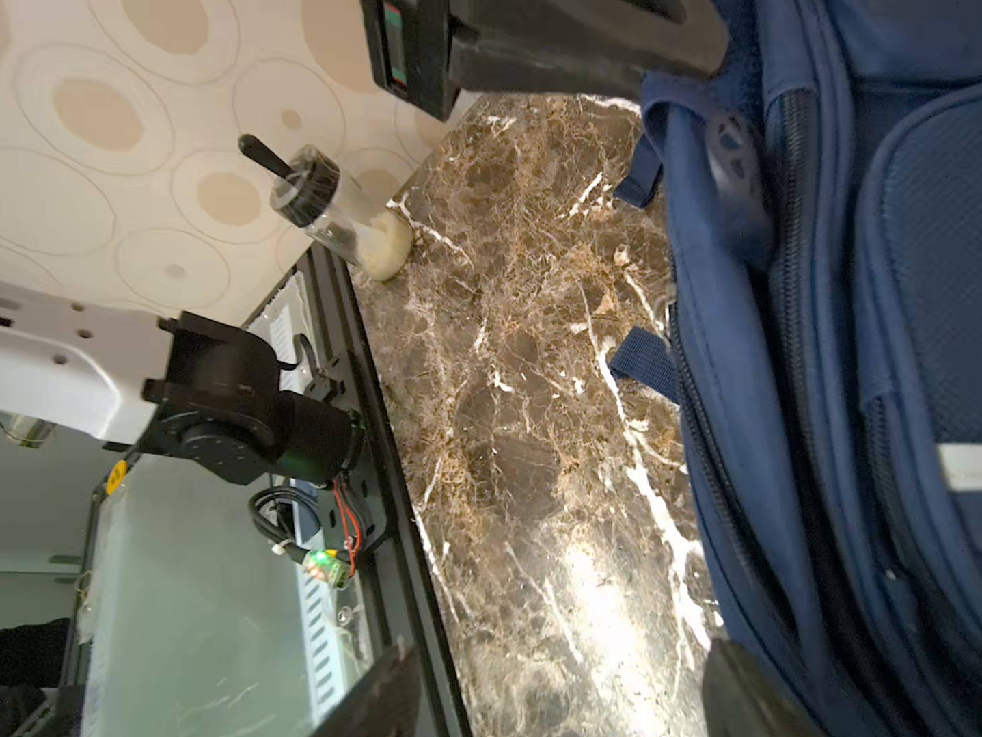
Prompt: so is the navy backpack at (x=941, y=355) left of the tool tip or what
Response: no

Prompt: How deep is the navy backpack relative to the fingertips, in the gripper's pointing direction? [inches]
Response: approx. 1.7 in

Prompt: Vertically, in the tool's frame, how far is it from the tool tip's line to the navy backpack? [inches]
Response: up: 1.9 in

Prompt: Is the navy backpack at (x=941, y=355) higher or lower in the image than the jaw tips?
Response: higher

